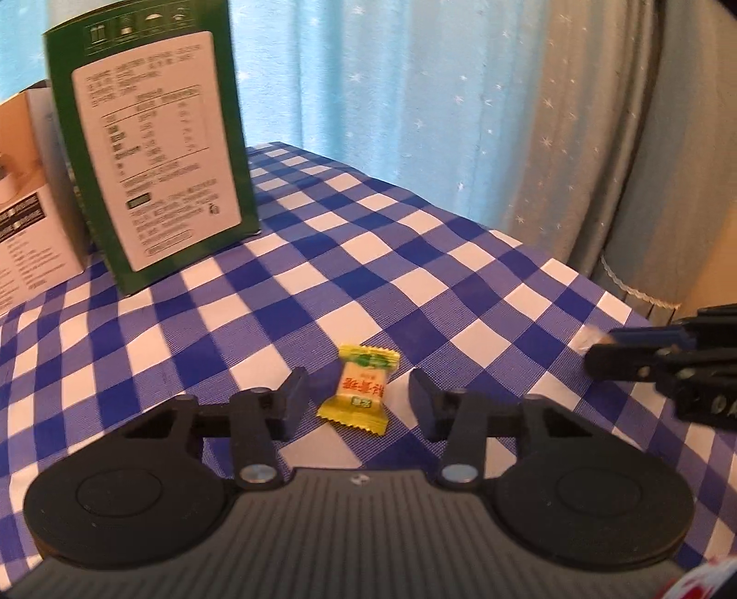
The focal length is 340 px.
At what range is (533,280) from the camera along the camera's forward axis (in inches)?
9.14

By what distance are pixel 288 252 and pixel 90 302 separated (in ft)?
0.551

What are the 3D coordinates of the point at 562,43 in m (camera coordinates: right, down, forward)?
(0.528, -0.645, 0.595)

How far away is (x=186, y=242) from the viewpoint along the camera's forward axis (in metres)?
0.231

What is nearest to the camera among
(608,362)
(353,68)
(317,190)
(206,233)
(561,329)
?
(608,362)

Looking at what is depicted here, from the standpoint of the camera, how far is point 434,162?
0.664 m

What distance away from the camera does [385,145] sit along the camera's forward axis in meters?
0.620

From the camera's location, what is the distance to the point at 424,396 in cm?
10.6

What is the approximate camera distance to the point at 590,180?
2.609ft

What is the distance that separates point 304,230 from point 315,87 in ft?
1.287

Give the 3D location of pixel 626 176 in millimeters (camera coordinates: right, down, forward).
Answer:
(828, -357, 779)

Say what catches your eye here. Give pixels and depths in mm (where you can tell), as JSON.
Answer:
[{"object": "yellow wrapped candy", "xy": [358, 395], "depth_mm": 157}, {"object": "tall green box", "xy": [152, 170], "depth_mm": 188}, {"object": "white-and-tan box", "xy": [27, 202]}, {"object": "blue-and-white checked tablecloth", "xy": [414, 257], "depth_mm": 246}]

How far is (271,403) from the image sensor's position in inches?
3.89

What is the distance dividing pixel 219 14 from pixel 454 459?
0.260 m

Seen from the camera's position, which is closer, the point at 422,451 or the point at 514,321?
the point at 422,451

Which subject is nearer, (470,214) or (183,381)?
(183,381)

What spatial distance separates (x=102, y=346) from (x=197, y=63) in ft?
0.640

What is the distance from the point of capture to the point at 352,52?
48.6cm
